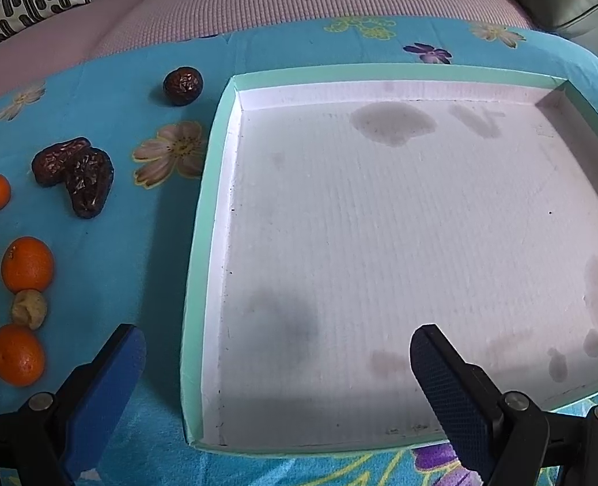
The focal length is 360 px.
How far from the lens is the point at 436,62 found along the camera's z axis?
0.281 metres

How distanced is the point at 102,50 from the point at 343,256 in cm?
49.4

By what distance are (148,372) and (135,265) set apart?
0.065 meters

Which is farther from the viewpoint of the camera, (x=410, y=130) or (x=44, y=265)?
(x=410, y=130)

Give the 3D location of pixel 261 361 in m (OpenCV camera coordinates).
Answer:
(-0.016, 0.053, 0.152)

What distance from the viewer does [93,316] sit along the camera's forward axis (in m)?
0.169

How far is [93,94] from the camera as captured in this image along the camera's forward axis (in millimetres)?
303

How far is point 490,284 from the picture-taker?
162 mm

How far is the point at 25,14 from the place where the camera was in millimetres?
545

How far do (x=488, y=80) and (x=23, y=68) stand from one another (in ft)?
2.283

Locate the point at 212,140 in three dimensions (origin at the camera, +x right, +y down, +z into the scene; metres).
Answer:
(-0.049, -0.059, 0.192)

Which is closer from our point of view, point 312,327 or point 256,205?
point 312,327

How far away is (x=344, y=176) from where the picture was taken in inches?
8.15

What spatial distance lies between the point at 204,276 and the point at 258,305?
0.030 metres

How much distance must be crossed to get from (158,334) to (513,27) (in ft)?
1.689

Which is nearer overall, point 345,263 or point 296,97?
point 345,263

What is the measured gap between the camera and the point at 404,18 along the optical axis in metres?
0.341

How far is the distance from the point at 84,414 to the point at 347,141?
0.209 m

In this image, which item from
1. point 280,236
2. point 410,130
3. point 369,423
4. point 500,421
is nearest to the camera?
point 500,421

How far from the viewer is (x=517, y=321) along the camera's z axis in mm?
150

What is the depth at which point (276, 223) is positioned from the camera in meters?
0.192

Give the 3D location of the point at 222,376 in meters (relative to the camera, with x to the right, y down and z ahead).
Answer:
(-0.034, 0.061, 0.149)

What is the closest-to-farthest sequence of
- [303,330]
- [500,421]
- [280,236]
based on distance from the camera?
[500,421]
[303,330]
[280,236]
